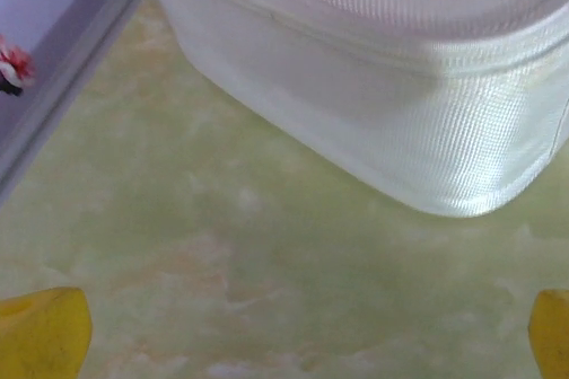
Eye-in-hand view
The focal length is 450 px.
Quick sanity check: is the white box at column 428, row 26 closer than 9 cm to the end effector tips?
yes

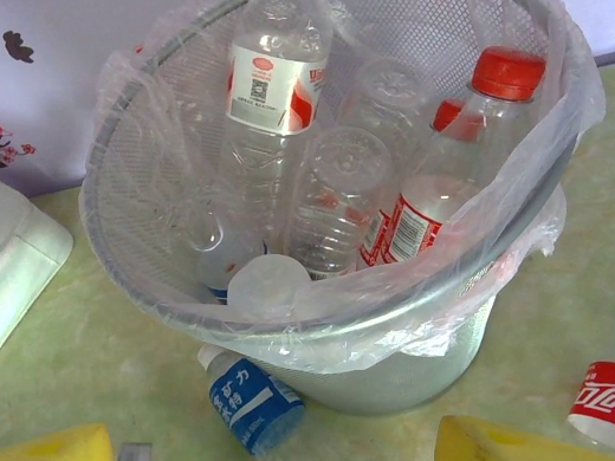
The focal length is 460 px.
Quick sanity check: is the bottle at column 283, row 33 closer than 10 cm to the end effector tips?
no

